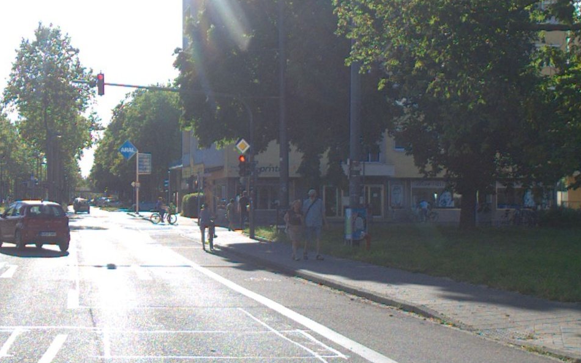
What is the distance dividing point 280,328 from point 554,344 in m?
3.08

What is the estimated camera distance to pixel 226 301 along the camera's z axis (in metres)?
15.3

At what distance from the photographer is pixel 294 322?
41.7 feet

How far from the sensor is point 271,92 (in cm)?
4130

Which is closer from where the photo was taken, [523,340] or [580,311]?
[523,340]

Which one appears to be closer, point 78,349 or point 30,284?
point 78,349

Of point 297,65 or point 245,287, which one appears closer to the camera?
point 245,287

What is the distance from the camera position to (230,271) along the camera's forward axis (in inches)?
903

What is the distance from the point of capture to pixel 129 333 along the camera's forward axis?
11.4 metres

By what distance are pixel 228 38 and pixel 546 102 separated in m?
21.6

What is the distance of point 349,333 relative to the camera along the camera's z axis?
38.3 ft

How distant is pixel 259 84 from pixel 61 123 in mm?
31327

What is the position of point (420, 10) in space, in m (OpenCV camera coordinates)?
(2.59, -3.25, 20.17)

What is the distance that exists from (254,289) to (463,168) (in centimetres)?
2729

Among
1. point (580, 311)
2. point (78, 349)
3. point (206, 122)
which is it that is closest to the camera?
point (78, 349)

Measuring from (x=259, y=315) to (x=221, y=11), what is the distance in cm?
3038

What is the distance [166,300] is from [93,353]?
18.5 feet

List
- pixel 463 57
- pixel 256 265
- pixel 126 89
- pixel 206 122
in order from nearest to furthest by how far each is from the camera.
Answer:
1. pixel 463 57
2. pixel 256 265
3. pixel 126 89
4. pixel 206 122

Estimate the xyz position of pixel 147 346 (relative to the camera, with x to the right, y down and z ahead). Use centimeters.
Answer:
(-149, 165, 1026)

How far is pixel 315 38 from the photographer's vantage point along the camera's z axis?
1532 inches

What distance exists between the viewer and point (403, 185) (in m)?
74.1

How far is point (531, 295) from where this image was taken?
1532cm

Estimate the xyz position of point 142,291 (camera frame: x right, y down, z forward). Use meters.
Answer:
(-2.56, 1.81, 16.95)
